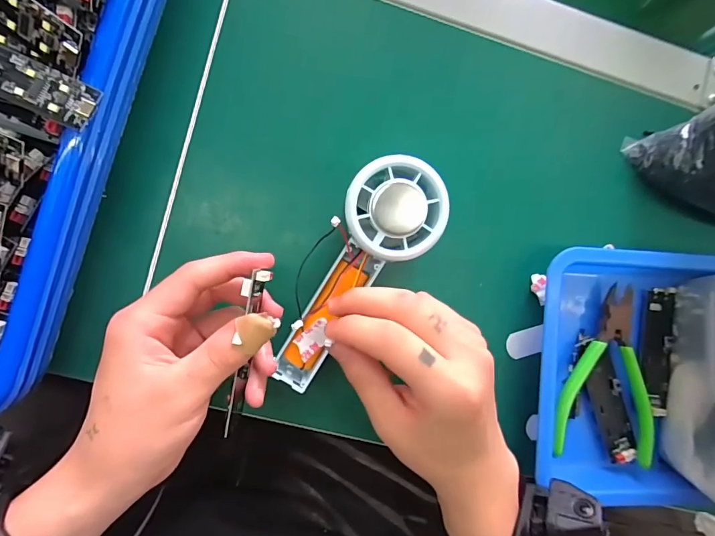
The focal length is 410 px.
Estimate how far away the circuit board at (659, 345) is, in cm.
30.4
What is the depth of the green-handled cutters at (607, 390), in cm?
28.9
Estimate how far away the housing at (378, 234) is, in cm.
24.4
